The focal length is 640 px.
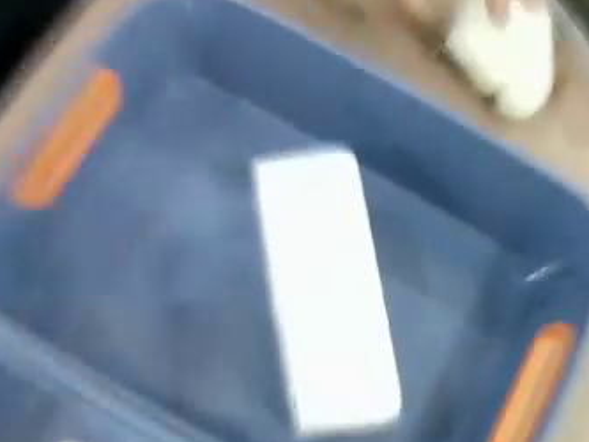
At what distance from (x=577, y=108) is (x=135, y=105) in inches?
12.31

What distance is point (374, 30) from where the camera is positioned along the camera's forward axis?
0.44 meters

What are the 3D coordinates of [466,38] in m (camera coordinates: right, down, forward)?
(0.110, -0.124, 0.405)

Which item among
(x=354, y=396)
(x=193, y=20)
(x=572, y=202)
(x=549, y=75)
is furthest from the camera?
(x=549, y=75)

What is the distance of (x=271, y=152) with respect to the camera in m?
0.40

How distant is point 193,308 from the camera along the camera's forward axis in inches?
14.17

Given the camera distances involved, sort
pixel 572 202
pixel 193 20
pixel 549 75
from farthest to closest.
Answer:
1. pixel 549 75
2. pixel 193 20
3. pixel 572 202

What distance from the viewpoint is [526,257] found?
0.38 meters

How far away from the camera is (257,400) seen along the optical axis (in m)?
0.35

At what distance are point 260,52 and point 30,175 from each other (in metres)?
0.14

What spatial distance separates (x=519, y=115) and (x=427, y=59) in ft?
0.25

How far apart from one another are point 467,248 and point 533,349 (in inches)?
3.33

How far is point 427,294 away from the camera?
378 millimetres

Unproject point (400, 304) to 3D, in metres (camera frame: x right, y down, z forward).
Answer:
(0.063, 0.050, 0.375)

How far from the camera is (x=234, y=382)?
1.144 feet

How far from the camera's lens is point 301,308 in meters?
0.29

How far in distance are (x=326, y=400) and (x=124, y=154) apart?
20.1 cm

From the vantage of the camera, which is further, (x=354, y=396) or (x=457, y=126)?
(x=457, y=126)

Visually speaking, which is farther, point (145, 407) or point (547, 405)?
point (145, 407)

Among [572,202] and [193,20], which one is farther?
[193,20]

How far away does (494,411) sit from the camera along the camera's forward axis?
0.33 metres

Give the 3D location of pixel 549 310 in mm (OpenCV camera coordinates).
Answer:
(144, 49, 342)

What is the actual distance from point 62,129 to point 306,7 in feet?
0.67
